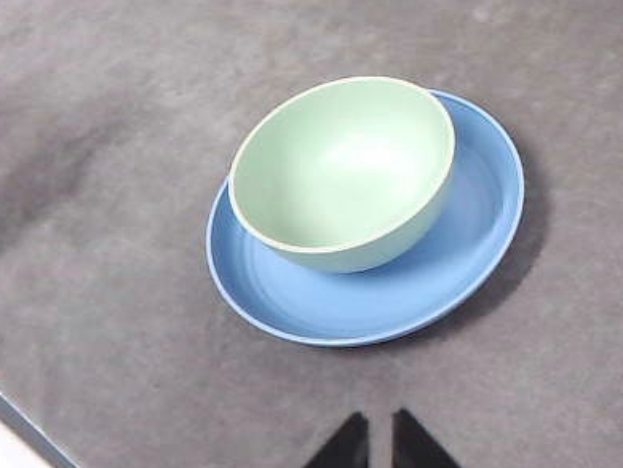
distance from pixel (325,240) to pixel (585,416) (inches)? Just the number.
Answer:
7.2
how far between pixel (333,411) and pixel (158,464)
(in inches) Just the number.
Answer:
3.9
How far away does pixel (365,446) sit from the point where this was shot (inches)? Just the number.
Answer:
4.4
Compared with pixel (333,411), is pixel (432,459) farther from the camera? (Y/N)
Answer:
N
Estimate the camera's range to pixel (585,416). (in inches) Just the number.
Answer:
13.3
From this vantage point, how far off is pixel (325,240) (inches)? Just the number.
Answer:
17.5
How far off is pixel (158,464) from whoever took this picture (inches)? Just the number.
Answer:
15.7
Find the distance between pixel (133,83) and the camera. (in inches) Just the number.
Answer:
24.5
